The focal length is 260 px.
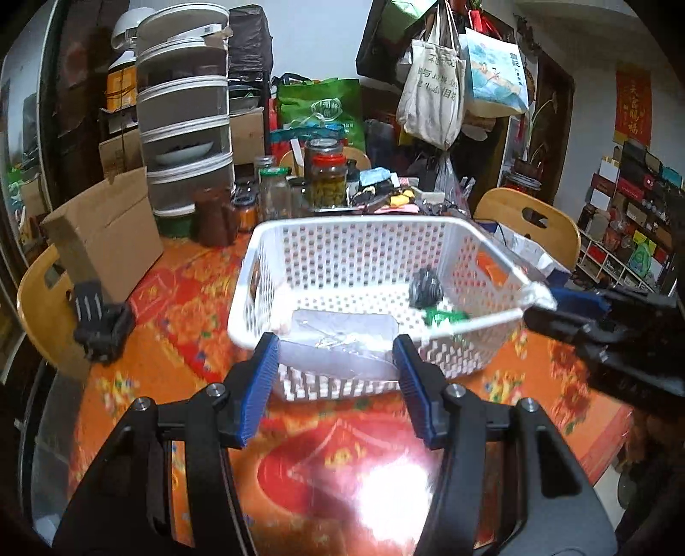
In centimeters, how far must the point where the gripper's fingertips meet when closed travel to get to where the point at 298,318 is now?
2.3

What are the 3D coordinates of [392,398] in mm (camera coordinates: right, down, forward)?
(64, 144, 267)

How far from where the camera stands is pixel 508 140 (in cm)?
170.0

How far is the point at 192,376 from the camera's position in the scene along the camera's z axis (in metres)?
0.27

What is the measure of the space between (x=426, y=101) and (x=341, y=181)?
0.47m

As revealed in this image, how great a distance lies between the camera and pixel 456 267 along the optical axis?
37.7 centimetres

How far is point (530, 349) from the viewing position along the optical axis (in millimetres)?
307

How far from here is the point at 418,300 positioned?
0.36 meters

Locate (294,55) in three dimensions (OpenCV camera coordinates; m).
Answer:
(-0.210, -1.110, 1.012)

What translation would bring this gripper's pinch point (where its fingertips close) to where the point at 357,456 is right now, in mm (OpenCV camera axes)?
(22, 147, 81)

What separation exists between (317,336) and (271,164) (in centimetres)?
56.9

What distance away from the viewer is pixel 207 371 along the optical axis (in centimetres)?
28.3

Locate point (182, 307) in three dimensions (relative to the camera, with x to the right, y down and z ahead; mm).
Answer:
(-247, 59, 372)

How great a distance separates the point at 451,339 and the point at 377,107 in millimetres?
1357

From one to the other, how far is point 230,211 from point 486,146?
1.12 metres

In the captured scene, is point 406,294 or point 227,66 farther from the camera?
point 227,66

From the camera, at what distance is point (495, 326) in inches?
8.07

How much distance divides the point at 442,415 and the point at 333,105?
1157 mm

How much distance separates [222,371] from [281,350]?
0.714ft

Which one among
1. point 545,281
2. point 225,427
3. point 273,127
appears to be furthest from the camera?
point 273,127

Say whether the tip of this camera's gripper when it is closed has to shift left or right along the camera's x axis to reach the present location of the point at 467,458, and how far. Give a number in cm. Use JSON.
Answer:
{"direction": "right", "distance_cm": 3.3}

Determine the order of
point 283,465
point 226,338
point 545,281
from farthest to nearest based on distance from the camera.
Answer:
point 545,281, point 226,338, point 283,465

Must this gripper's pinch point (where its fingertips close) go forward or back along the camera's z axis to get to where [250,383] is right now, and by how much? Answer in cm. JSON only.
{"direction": "back", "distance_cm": 5.0}

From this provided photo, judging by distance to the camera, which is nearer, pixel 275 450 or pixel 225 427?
pixel 225 427

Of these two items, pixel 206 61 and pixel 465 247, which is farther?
pixel 206 61

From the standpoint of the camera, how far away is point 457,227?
1.190ft

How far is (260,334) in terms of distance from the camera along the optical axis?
261mm
